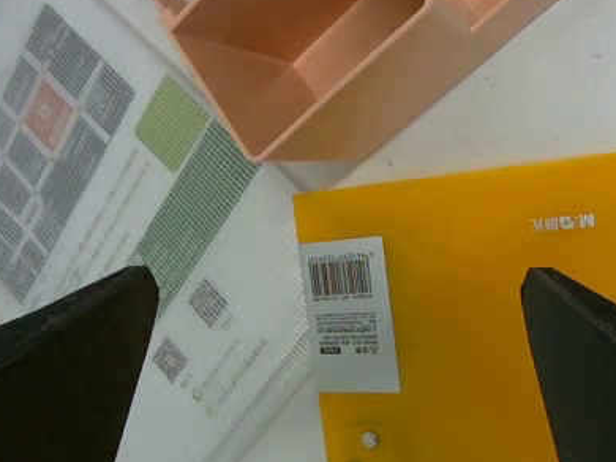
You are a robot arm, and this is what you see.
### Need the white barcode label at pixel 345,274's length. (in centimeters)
6.8 centimeters.

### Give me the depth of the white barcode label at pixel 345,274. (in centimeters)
27.8 centimeters.

